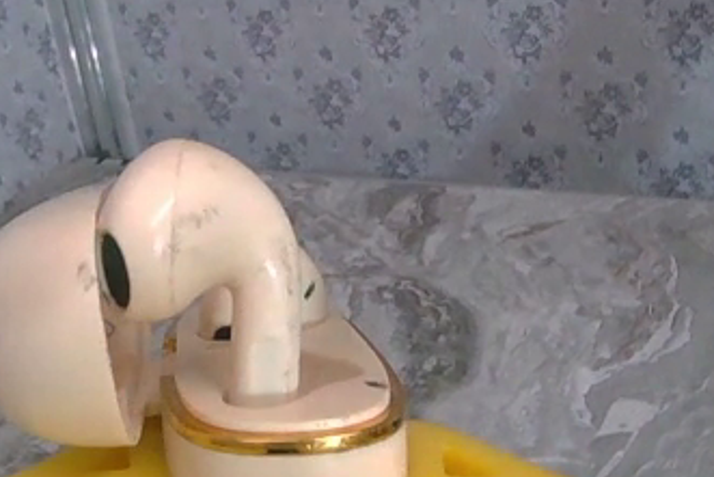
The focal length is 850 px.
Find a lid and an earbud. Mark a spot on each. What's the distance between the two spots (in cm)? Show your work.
Lid: pixel (63, 374), depth: about 7.1 cm
Earbud: pixel (188, 225), depth: about 7.3 cm
Offset across the image: about 1.6 cm
Depth offset = 7.3 - 7.1 = 0.2 cm
Total distance = sqrt(offset across the image^2 + depth offset^2) = sqrt(1.6^2 + 0.2^2) = 1.6 cm
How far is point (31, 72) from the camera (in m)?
0.79
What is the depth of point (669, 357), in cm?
45.6
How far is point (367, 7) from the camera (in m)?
0.71
